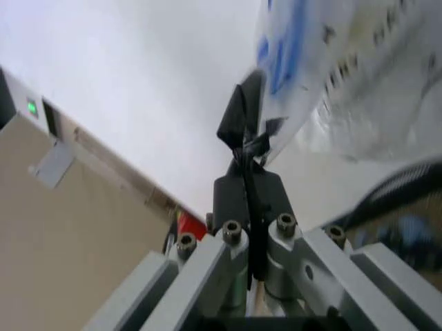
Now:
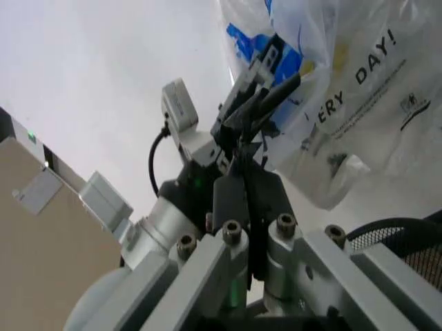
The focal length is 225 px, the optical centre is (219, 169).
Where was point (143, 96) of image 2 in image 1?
[176, 65]
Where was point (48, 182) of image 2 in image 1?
[60, 157]
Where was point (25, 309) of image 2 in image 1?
[55, 274]
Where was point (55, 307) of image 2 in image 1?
[81, 272]
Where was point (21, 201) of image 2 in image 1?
[37, 176]
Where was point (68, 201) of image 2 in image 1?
[82, 173]
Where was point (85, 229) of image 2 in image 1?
[100, 198]
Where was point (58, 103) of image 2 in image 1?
[86, 77]
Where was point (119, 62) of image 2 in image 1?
[153, 32]
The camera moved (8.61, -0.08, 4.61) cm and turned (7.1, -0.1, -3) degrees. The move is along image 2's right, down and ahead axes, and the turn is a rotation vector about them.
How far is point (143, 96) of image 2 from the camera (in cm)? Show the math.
In image 1: (176, 65)
Lens distortion: small, but non-square pixels can throw off triangulation
Depth by eye ≈ 55.1 cm
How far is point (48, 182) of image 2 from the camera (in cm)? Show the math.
In image 1: (60, 157)
Lens distortion: small
Corrected for the turn = (60, 157) rotated by (-7.1, 0.1, 3) degrees = (61, 177)
Shift in x = 61 - 48 = 13 px
Pixels from centre = 61 - 219 = -158 px
Depth = (focal length · move right - pixels from centre · move ahead) / shift = (225 · 8.61 - (-158) · 4.61) / 13 = (1937.25 - (-728.38)) / 13 = 2665.63 / 13 = 205.0 cm
